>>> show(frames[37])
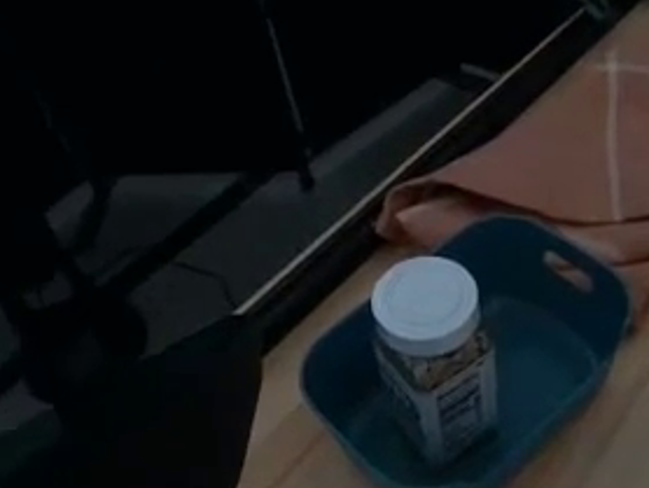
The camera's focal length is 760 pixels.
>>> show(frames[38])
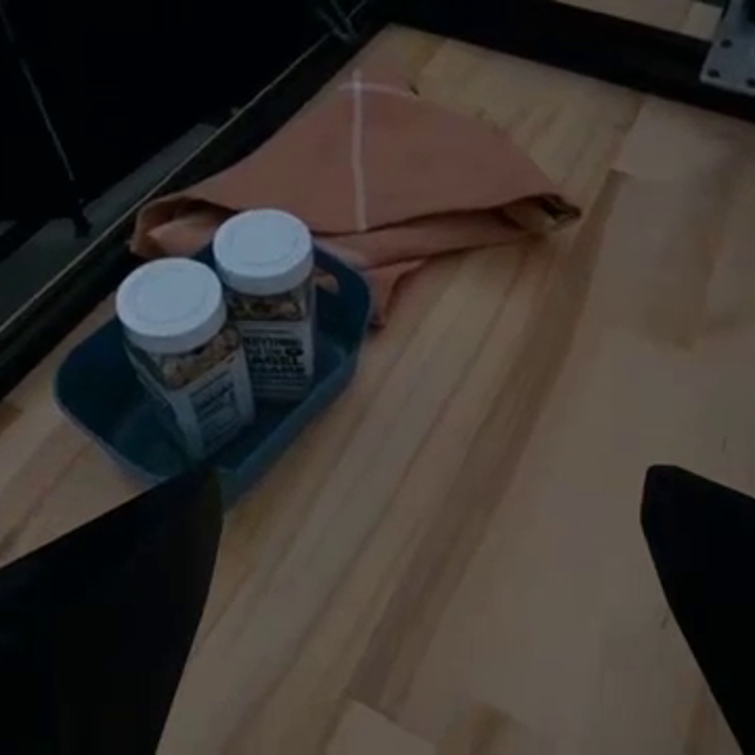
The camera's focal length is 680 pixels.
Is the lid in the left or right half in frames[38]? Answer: Left
